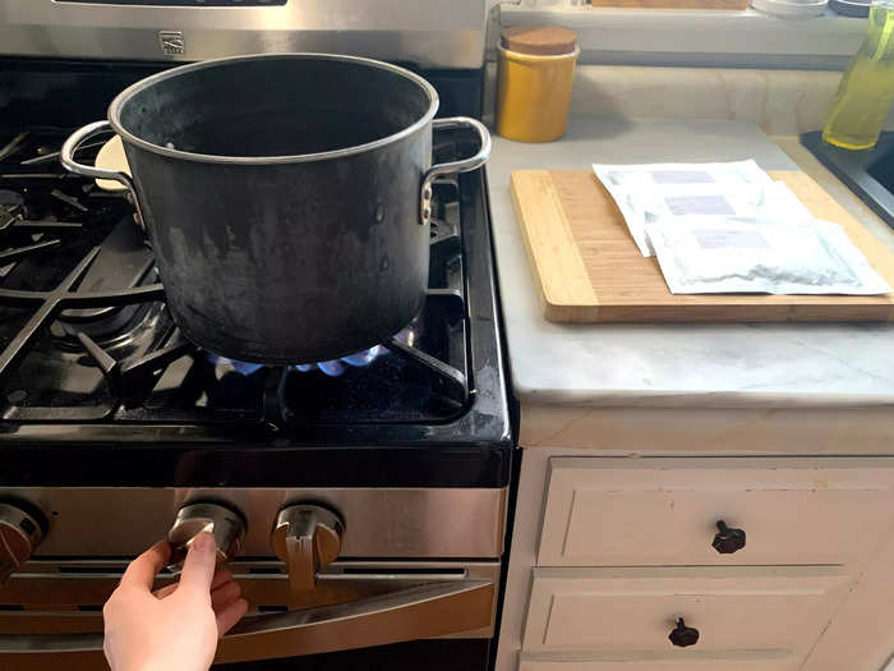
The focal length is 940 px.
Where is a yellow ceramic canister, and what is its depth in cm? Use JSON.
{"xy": [535, 82], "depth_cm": 112.7}
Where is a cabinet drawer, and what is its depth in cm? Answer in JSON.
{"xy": [689, 600], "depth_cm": 93.7}
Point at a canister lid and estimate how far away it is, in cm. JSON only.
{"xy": [539, 40], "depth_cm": 112.1}
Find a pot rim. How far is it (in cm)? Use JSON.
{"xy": [270, 160], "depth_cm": 62.7}
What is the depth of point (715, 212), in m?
0.96
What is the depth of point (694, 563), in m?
0.91
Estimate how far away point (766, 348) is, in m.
0.82
